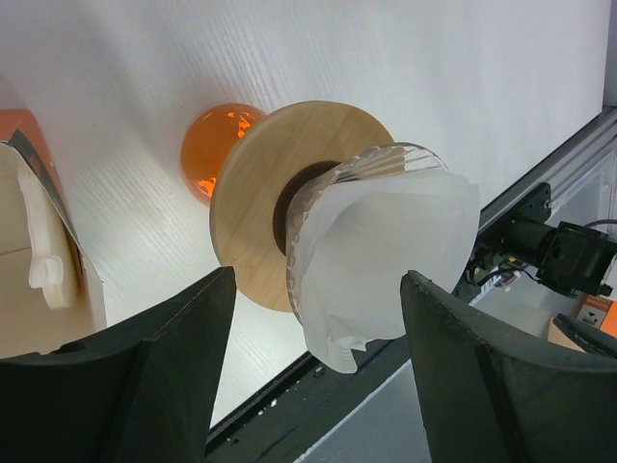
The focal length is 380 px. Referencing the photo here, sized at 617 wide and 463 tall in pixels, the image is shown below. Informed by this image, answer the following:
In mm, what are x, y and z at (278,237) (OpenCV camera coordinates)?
(-18, 3, 196)

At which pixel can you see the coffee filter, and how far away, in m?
(386, 250), 0.177 m

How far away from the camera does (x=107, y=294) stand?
0.30 metres

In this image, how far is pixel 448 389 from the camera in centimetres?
9.5

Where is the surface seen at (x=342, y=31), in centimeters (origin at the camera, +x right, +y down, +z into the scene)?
(2.5, -17.4, 32.5)

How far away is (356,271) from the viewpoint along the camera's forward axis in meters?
0.18

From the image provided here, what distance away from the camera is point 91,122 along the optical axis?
254 mm

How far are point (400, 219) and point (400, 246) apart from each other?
1.3cm

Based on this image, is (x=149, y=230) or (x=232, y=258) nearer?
(x=232, y=258)

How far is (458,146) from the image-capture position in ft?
1.48

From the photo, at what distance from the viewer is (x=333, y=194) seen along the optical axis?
0.14 meters

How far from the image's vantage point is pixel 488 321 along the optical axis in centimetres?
9.3

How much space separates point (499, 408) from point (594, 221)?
0.83m

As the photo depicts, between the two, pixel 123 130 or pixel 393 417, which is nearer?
pixel 123 130

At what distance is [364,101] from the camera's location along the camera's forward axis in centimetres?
36.1

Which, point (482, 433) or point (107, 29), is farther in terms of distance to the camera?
point (107, 29)

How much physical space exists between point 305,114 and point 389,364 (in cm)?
43.4

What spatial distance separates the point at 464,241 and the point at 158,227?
0.764ft
